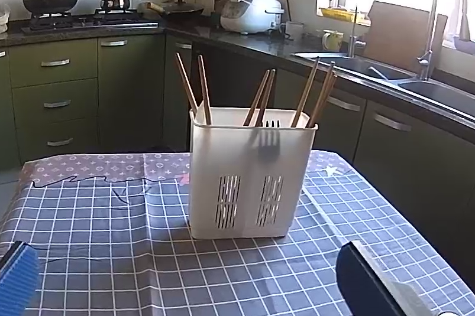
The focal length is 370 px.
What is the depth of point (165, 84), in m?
2.063
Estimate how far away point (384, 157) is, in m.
0.937
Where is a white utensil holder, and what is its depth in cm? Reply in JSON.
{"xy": [246, 172], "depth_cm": 40.6}
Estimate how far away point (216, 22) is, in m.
2.027
